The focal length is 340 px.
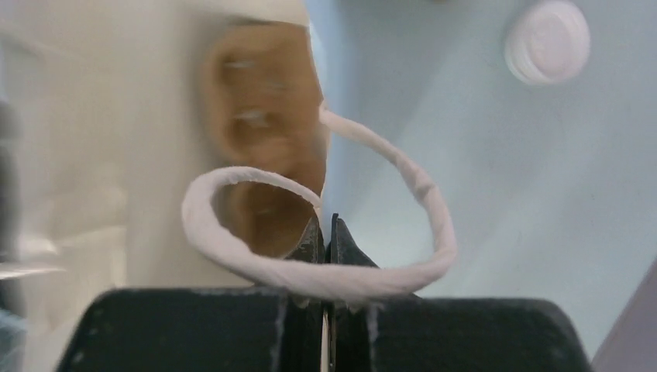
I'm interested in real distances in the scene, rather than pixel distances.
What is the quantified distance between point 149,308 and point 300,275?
5.3cm

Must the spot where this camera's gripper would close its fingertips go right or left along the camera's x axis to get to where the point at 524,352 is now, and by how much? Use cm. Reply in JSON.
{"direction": "right", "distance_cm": 1.9}

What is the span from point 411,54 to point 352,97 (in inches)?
3.49

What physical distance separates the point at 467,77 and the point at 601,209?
0.882ft

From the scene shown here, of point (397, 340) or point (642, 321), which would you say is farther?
point (642, 321)

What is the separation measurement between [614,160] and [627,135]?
1.52 inches

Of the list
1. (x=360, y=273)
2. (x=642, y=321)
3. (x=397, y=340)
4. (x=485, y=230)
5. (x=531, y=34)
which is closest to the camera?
(x=397, y=340)

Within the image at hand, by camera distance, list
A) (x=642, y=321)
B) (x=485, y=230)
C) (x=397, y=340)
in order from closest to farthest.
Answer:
(x=397, y=340), (x=485, y=230), (x=642, y=321)

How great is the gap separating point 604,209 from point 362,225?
346mm

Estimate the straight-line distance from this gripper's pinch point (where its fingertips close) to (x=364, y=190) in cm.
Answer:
26.1

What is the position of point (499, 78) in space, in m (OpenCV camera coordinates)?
(0.213, -0.136, 0.420)

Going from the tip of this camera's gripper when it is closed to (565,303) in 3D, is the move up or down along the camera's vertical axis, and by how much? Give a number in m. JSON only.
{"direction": "down", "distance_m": 0.147}

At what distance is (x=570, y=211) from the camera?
451mm

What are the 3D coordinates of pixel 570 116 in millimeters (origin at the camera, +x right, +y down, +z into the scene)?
(318, -93, 439)

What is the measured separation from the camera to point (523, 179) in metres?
0.436

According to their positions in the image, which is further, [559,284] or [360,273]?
[559,284]

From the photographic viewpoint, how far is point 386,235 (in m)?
0.416

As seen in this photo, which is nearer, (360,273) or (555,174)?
(360,273)

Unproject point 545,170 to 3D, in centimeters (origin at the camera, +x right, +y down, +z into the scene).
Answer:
(28.4, -2.0, 44.0)

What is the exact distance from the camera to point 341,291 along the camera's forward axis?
73 mm

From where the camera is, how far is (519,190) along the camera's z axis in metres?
0.437

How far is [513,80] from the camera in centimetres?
42.3

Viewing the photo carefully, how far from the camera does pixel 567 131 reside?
440 mm

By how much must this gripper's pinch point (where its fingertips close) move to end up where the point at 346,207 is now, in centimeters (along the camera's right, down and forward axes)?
(2.0, 0.9, 25.5)

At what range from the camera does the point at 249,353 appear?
2.9 centimetres

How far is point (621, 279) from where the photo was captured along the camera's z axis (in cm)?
47.2

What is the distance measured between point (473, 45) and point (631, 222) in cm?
34.0
